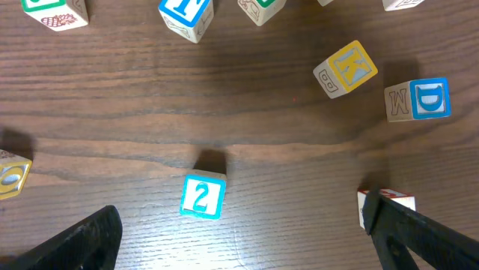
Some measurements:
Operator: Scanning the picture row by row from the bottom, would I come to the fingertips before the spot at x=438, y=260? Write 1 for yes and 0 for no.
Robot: 0.
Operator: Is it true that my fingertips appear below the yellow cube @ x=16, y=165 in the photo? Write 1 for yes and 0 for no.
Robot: 1.
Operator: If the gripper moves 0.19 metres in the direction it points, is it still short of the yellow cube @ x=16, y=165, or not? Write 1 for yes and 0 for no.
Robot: 0
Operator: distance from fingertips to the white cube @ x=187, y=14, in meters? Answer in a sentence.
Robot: The Euclidean distance from the gripper fingertips to the white cube @ x=187, y=14 is 0.149 metres.
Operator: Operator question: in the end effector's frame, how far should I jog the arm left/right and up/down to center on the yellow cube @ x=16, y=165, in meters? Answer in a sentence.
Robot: In the tool frame, pointing the fingers straight at the yellow cube @ x=16, y=165 calls for a shift of 0.169 metres to the left and 0.027 metres down.
